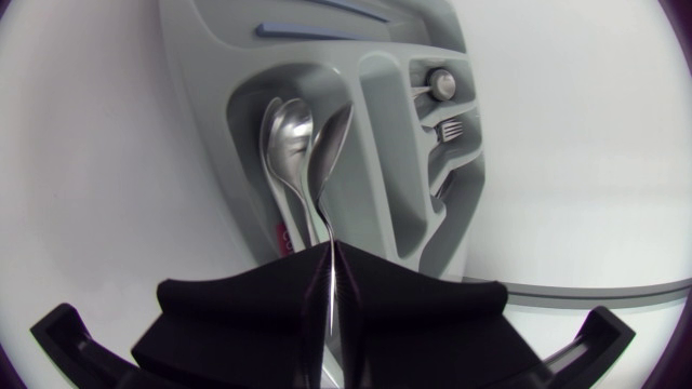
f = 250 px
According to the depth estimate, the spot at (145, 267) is 3 inches from the camera.
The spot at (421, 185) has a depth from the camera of 6 inches.
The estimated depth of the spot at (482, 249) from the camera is 28 inches.
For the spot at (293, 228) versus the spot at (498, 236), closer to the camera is the spot at (293, 228).
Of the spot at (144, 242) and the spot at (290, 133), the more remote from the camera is the spot at (290, 133).
